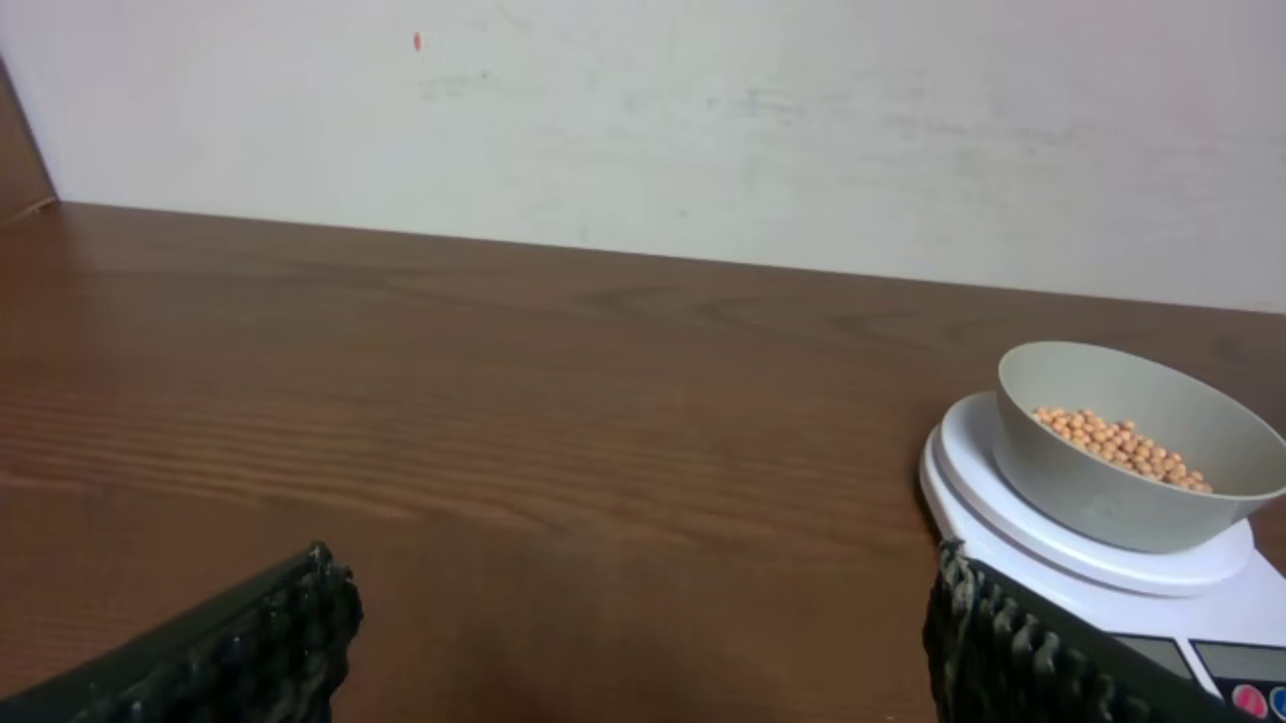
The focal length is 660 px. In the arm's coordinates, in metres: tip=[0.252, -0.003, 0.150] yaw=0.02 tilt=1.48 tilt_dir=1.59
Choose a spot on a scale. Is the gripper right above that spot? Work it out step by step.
Scale: at (1190, 603)
Where the gripper would land: below the image
Gap right in the image: about 0.249 m
Gap up in the image: about 0.124 m
Image right, in the arm's axes = (cos(yaw), sin(yaw)) = (cos(0.02), sin(0.02)) = (1.000, 0.020)
Image up, in the arm's axes = (-sin(yaw), cos(yaw)) = (-0.020, 1.000)
Move = gap right * image right + gap up * image up = 0.249 * (1.000, 0.020) + 0.124 * (-0.020, 1.000) = (0.247, 0.129) m
Goal = tip + move = (0.252, -0.003) + (0.247, 0.129) = (0.499, 0.126) m
Distance to move = sqrt(0.247^2 + 0.129^2) = 0.279 m
Lined up (within 0.02 m)? 0.279 >= 0.02, so no
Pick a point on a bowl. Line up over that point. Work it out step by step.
Bowl: at (1136, 513)
Where the gripper would land: below the image
Gap right in the image: about 0.206 m
Gap up in the image: about 0.129 m
Image right, in the arm's axes = (cos(yaw), sin(yaw)) = (cos(0.02), sin(0.02)) = (1.000, 0.020)
Image up, in the arm's axes = (-sin(yaw), cos(yaw)) = (-0.020, 1.000)
Move = gap right * image right + gap up * image up = 0.206 * (1.000, 0.020) + 0.129 * (-0.020, 1.000) = (0.203, 0.133) m
Goal = tip + move = (0.252, -0.003) + (0.203, 0.133) = (0.455, 0.130) m
Distance to move = sqrt(0.203^2 + 0.133^2) = 0.243 m
Lined up already (within 0.02 m)? 0.243 >= 0.02, so no
